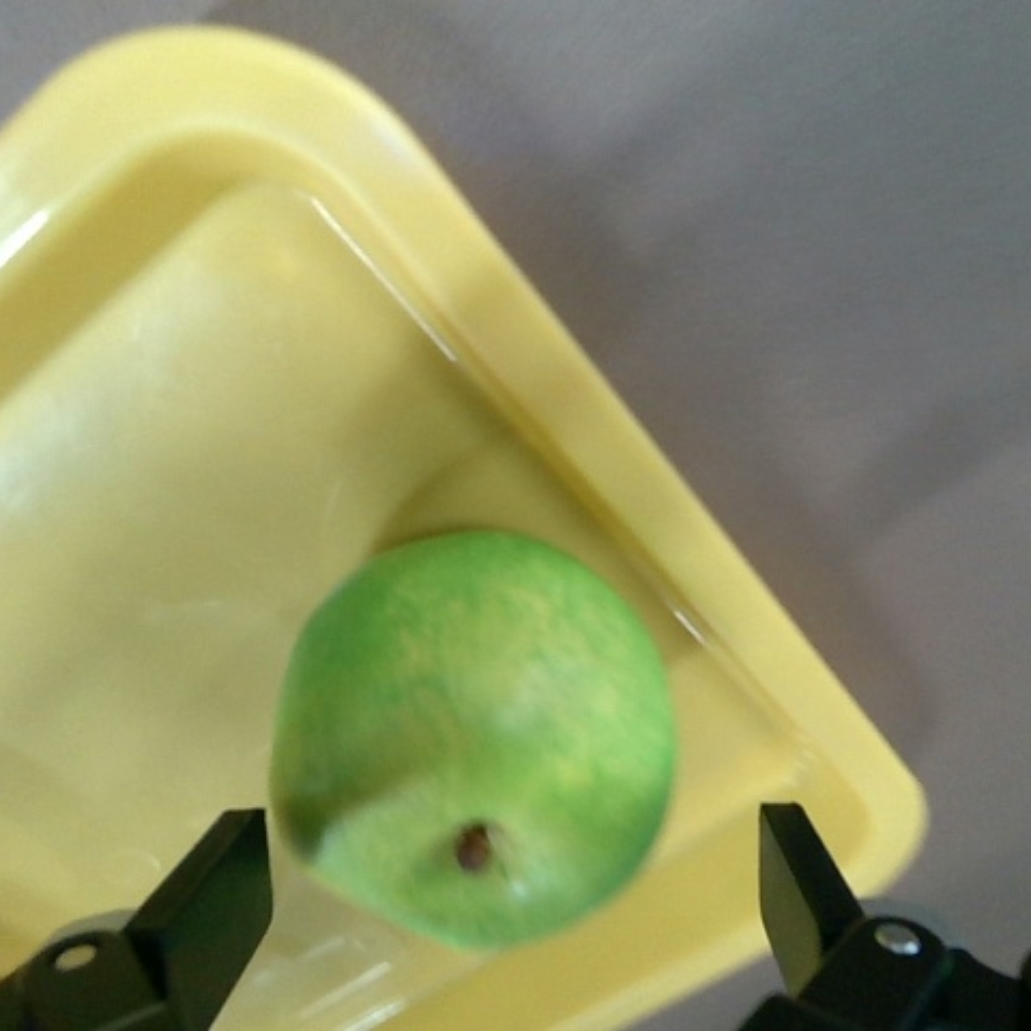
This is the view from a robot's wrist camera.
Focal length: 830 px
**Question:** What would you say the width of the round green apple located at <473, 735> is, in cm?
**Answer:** 7.8 cm.

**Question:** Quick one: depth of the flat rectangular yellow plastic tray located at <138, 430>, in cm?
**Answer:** 17.1 cm.

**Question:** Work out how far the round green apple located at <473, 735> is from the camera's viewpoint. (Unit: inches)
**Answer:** 5.5 in.

